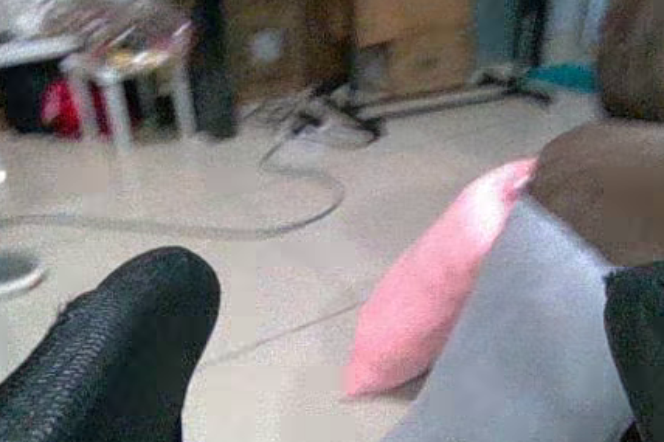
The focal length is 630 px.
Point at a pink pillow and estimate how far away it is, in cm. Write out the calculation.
Pixel: (408, 318)
Edge pixels: (369, 393), (479, 176)
Apparent span = sqrt((479 - 369)^2 + (393 - 176)^2) = 243 px
True span ≈ 36.5 cm
Depth = focal length * true span / apparent span = 630 * 36.5 / 243 = 94.6 cm
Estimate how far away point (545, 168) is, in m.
0.798
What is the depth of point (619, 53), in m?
0.863
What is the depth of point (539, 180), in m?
0.785
